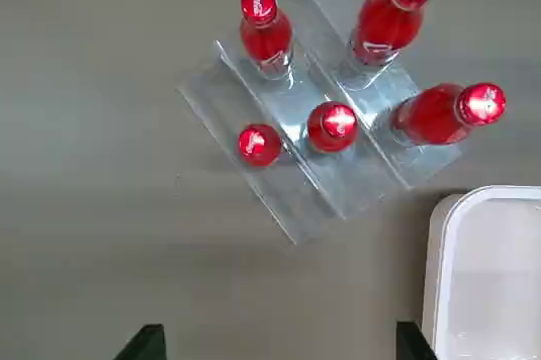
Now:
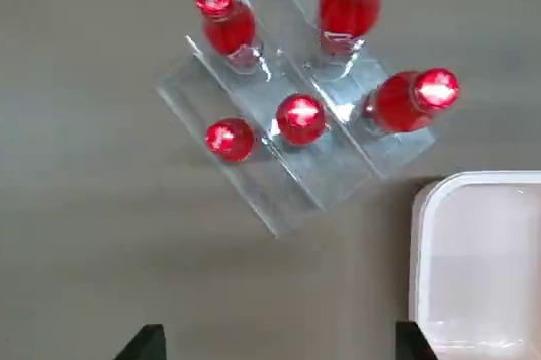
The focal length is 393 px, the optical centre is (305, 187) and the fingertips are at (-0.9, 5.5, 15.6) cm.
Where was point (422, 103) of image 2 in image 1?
[468, 117]
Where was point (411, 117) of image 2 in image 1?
[450, 130]
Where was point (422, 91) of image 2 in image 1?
[469, 105]
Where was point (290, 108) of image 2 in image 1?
[328, 116]
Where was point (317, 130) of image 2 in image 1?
[349, 139]
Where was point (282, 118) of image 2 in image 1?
[315, 126]
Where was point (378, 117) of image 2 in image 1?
[410, 129]
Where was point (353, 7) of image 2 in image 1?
[398, 19]
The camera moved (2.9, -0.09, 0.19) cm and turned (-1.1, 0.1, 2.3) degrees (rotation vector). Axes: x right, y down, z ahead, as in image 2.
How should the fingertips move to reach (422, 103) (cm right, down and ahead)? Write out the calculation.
In image 1: (468, 117)
Lens distortion: small
With the camera's turn undone = (468, 117) rotated by (1.1, -0.1, -2.3) degrees = (465, 103)
Disparity in x = 465 - 422 = 43 px
Pixels from centre = 465 - 305 = 160 px
Depth = (focal length · move right - pixels from centre · move ahead) / disparity = (393 · 2.9 - 160 · 0.19) / 43 = (1139.7 - 30.4) / 43 = 1109.3 / 43 = 25.8 cm
Right of the camera = (x - centre x) · depth / focal length = (422 - 305) · 25.8 / 393 = 7.7 cm
Down from the camera = (y - centre y) · depth / focal length = (103 - 187) · 25.8 / 393 = -5.5 cm
From the fingertips = (right, down, depth) - fingertips = (7.7, -5.5, 25.8) - (-0.9, 5.5, 15.6) = (8.6, -11.0, 10.2) cm
Between the fingers? no
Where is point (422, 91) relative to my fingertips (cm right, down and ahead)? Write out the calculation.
In image 1: (469, 105)
Lens distortion: small
With the camera's turn undone = (469, 105) rotated by (1.1, -0.1, -2.3) degrees = (465, 91)
Disparity in x = 465 - 422 = 43 px
Pixels from centre = 465 - 305 = 160 px
Depth = (focal length · move right - pixels from centre · move ahead) / disparity = (393 · 2.9 - 160 · 0.19) / 43 = (1139.7 - 30.4) / 43 = 1109.3 / 43 = 25.8 cm
Right of the camera = (x - centre x) · depth / focal length = (422 - 305) · 25.8 / 393 = 7.7 cm
Down from the camera = (y - centre y) · depth / focal length = (91 - 187) · 25.8 / 393 = -6.3 cm
From the fingertips = (right, down, depth) - fingertips = (7.7, -6.3, 25.8) - (-0.9, 5.5, 15.6) = (8.6, -11.8, 10.2) cm
Between the fingers? no
